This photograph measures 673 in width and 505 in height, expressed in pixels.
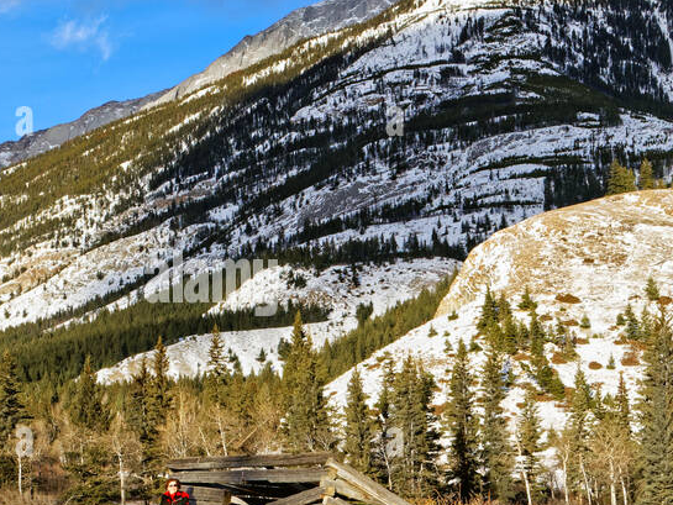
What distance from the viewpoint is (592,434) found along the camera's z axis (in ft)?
202

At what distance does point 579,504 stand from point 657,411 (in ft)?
48.9

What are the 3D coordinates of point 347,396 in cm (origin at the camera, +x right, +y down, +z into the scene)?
(77, 1210, 6908)

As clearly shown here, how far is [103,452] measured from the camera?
60.1m

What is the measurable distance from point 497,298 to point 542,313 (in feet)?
16.4

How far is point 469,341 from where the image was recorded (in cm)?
7659

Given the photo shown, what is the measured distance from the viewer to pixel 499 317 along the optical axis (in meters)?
77.7

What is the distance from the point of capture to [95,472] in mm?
59459

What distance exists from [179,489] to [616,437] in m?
47.9

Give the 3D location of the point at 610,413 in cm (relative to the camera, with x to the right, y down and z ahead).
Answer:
(1945, 1183, 6284)

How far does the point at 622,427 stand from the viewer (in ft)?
193

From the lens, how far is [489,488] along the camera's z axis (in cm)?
5912

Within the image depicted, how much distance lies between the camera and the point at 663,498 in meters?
50.3

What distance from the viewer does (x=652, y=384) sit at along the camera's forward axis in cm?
5763

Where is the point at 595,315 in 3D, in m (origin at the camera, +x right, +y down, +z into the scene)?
(22.66, 5.96, 78.41)
